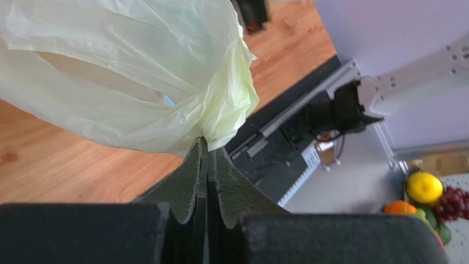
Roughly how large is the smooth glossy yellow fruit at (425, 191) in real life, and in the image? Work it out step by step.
Actual size ≈ 7.7 cm
Edge pixels: (425, 172), (425, 203)
Size in the image = 203 − 172 = 31 px
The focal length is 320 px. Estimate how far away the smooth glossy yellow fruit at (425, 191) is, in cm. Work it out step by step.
Distance from the camera = focal length × actual size / size in the image = 320 × 7.7 / 31 = 79.5 cm
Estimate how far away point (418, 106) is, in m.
0.814
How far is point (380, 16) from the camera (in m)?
0.785
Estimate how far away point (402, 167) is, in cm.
88.8
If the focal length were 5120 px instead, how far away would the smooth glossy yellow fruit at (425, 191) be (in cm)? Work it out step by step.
Distance from the camera = focal length × actual size / size in the image = 5120 × 7.7 / 31 = 1271.7 cm
